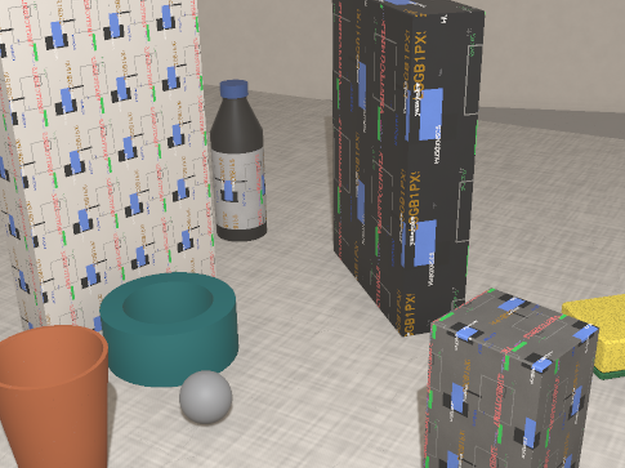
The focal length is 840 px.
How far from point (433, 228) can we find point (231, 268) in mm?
253

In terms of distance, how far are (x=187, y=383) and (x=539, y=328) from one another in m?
0.260

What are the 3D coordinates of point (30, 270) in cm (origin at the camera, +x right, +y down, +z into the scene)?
(-23.8, 3.0, 70.7)

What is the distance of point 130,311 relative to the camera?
2.375 ft

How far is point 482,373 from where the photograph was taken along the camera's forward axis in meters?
0.492

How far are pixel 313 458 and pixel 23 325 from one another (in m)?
0.320

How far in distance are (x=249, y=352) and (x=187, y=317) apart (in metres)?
0.072

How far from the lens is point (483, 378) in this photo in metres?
0.493

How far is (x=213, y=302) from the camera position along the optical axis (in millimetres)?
704

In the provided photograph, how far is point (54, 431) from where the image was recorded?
0.519 meters

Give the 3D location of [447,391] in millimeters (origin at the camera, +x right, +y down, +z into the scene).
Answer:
(83, 97, 517)

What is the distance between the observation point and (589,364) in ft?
1.663

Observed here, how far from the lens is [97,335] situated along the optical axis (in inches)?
21.97

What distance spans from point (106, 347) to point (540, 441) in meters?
0.277

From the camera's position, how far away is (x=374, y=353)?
28.18 inches

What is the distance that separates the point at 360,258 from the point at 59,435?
0.379 metres

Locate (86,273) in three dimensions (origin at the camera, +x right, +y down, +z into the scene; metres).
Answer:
(-0.197, 0.035, 0.731)

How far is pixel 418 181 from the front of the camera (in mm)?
685
